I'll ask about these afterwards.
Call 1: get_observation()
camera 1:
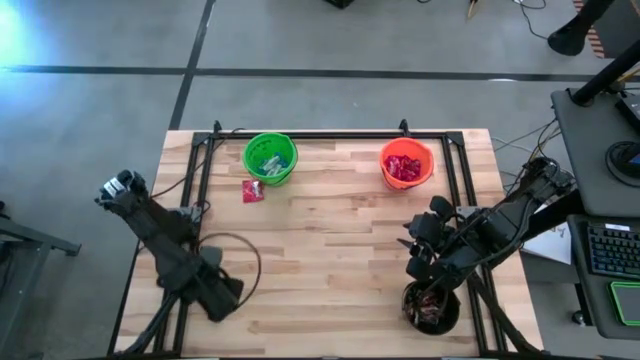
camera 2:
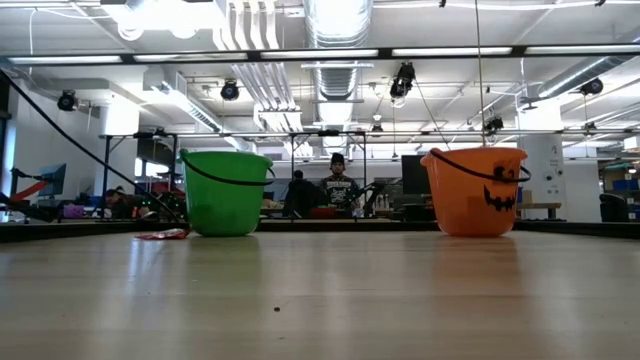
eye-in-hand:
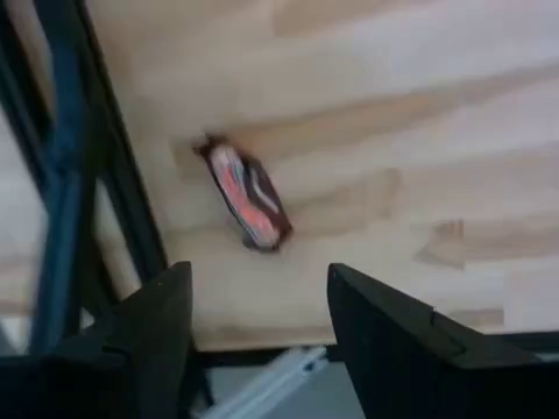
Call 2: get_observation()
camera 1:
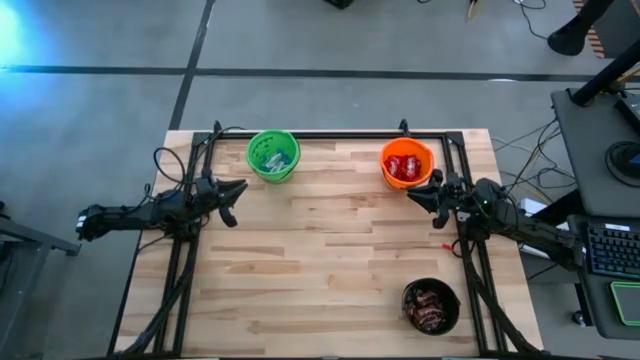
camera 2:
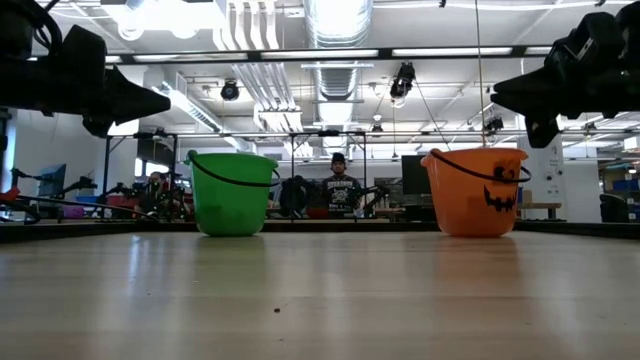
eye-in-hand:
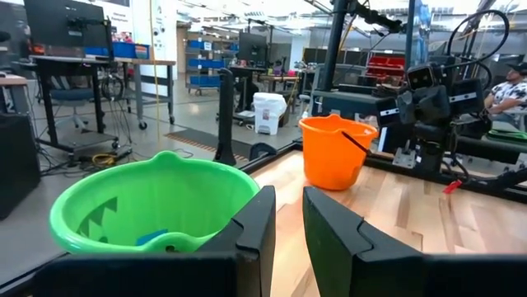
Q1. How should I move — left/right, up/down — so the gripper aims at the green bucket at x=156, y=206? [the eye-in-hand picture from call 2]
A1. left: 129 millimetres; down: 100 millimetres

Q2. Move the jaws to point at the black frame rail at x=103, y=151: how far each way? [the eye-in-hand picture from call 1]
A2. left: 88 millimetres; up: 11 millimetres

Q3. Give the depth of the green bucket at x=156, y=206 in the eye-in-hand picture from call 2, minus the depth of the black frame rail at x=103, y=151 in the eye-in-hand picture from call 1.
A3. 55 millimetres

